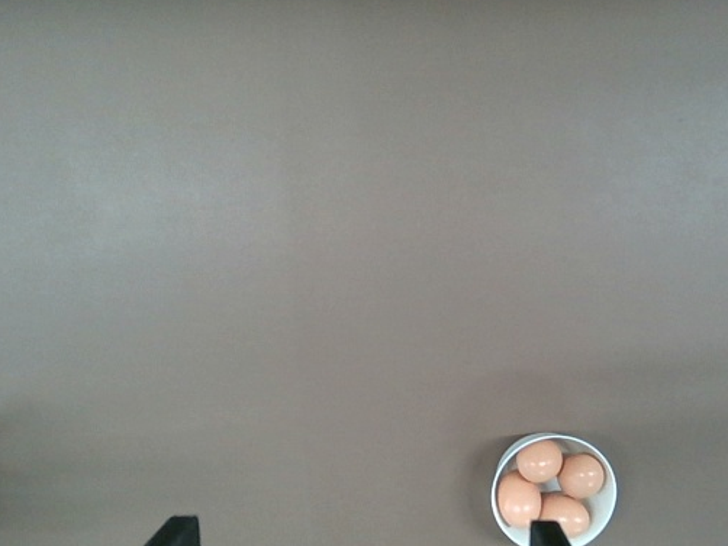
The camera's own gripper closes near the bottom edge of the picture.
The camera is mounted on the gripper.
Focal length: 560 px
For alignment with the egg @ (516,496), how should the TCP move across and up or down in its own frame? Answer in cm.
right by 11.7 cm, down by 13.9 cm
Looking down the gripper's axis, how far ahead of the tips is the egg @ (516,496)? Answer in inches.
13.6 in
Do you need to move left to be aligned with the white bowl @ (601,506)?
no
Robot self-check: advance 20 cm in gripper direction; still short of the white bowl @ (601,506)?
yes
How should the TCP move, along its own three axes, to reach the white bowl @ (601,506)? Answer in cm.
right by 20.0 cm, down by 15.3 cm, forward by 35.3 cm
